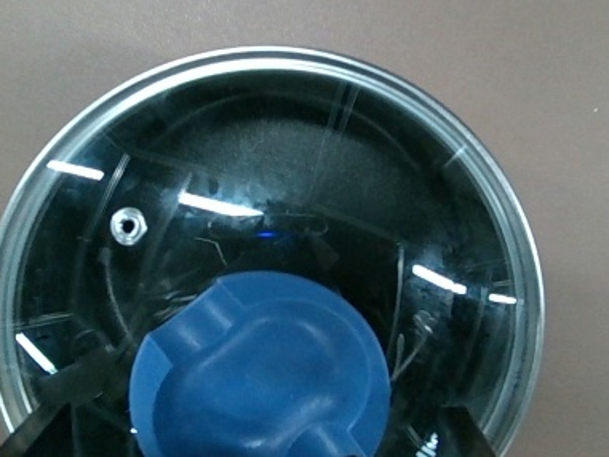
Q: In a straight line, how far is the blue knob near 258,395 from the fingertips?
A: 0.023 m
